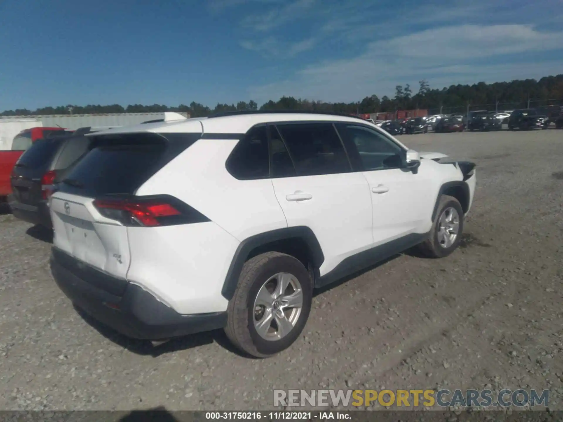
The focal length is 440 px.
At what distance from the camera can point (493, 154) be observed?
56.8 ft

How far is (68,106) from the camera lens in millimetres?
44156

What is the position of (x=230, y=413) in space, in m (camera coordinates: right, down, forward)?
(-0.33, 1.33, 2.91)

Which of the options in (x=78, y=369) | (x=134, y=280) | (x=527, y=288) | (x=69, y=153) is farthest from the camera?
(x=69, y=153)

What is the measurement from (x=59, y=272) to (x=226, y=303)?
1.47 m

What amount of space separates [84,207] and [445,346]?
2.92 metres

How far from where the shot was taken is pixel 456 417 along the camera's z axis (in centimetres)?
281

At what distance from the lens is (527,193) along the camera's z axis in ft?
29.6

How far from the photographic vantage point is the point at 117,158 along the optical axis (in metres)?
3.22

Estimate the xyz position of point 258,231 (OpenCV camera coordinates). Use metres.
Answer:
(-0.17, 0.15, 3.18)

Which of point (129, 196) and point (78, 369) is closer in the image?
point (129, 196)

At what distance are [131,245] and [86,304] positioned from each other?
0.76m

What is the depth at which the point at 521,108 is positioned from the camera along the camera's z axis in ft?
146

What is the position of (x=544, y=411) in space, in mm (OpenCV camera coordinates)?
(1654, 1262, 2789)

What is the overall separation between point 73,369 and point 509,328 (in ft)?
11.7

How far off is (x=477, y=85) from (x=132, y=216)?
76121 mm

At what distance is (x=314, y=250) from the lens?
11.9 feet

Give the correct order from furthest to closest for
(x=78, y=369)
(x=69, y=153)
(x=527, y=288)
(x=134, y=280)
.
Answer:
(x=69, y=153) > (x=527, y=288) > (x=78, y=369) > (x=134, y=280)

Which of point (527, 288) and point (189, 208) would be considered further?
point (527, 288)

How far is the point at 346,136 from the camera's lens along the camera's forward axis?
14.0 ft

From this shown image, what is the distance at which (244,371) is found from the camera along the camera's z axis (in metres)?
3.33

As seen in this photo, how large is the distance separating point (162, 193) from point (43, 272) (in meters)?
3.65

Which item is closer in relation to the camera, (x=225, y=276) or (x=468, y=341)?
(x=225, y=276)
